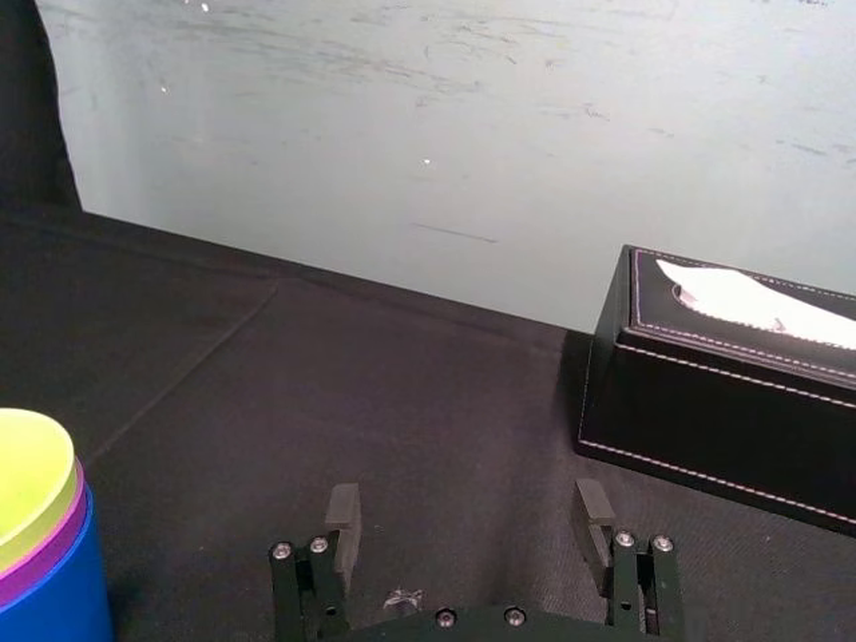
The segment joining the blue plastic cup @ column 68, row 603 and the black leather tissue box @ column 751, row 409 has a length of 12.2 in.
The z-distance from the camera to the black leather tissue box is 11.0 in.
